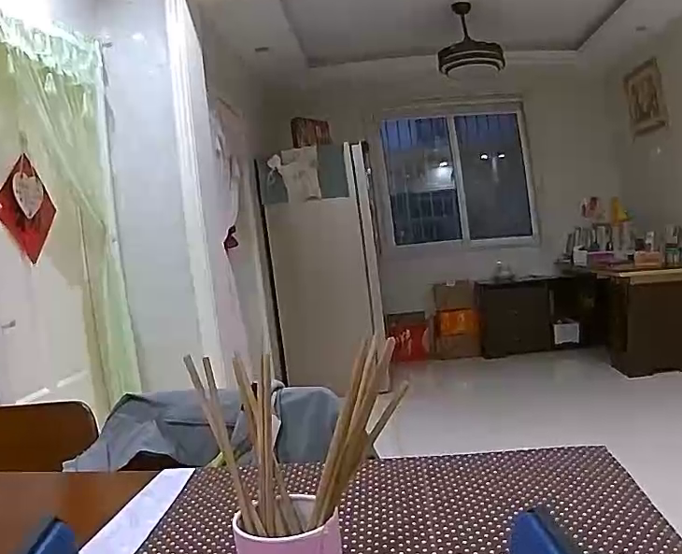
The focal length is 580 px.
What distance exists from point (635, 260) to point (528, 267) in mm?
1062

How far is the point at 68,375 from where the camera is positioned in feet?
7.16

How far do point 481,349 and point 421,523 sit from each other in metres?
4.29

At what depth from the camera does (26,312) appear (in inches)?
76.12

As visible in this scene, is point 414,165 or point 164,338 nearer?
point 164,338

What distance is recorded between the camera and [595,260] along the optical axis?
4.60 metres

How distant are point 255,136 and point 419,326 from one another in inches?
82.93

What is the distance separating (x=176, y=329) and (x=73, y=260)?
2.056ft

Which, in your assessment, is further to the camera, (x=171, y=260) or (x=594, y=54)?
(x=594, y=54)

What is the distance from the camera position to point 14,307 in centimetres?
184.9

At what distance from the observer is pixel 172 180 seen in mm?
2700

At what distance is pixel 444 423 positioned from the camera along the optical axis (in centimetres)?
332.2

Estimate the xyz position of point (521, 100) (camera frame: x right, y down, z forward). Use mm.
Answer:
(1651, -1641, 4951)

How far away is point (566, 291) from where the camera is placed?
4.70 m

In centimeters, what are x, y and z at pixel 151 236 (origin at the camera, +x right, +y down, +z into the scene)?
(-91.3, -21.1, 271.7)

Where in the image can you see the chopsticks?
(265,442)

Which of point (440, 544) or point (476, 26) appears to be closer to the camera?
point (440, 544)

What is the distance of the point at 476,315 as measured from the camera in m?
4.89
